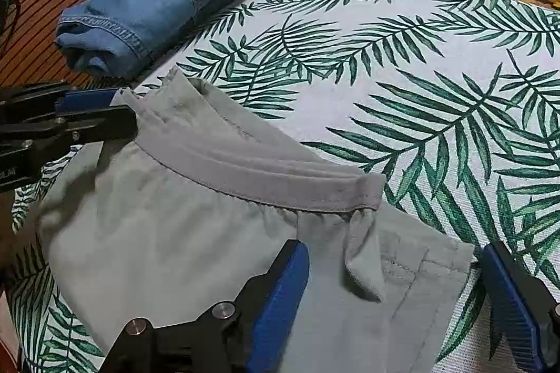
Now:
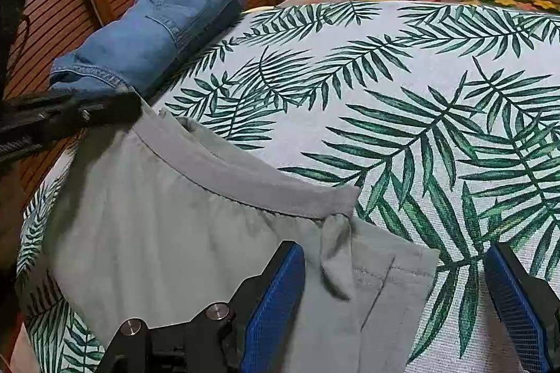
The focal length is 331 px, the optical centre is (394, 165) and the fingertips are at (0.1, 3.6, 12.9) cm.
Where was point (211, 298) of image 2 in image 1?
[218, 297]
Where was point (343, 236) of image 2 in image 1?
[370, 231]
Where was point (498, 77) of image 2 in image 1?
[532, 73]
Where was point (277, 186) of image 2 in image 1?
[295, 180]
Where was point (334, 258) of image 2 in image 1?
[360, 255]
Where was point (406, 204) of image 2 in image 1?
[439, 193]
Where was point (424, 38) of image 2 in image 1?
[457, 24]
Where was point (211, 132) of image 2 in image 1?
[227, 96]
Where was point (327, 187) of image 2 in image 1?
[353, 173]
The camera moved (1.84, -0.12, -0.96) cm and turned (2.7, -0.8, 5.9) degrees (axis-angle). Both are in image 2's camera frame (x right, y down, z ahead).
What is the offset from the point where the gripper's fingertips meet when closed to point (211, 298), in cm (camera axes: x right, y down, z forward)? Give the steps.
Match in image 1: (218, 297)
Lens distortion: too large to triangulate
Estimated depth ≈ 11.8 cm
Right of the camera ≈ -7.9 cm
Down from the camera ≈ 5.7 cm
Offset = (right, down, depth) − fingertips = (-7.9, 5.7, 11.8) − (0.1, 3.6, 12.9) = (-8.0, 2.1, -1.1) cm
Is that point where the fingertips would close? no
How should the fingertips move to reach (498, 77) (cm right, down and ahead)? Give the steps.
Match in image 1: (532, 73)
Lens distortion: too large to triangulate
Estimated depth ≈ 21.7 cm
Right of the camera ≈ 7.3 cm
Down from the camera ≈ -6.2 cm
Offset = (right, down, depth) − fingertips = (7.3, -6.2, 21.7) − (0.1, 3.6, 12.9) = (7.2, -9.8, 8.8) cm
Is that point where the fingertips would close? no
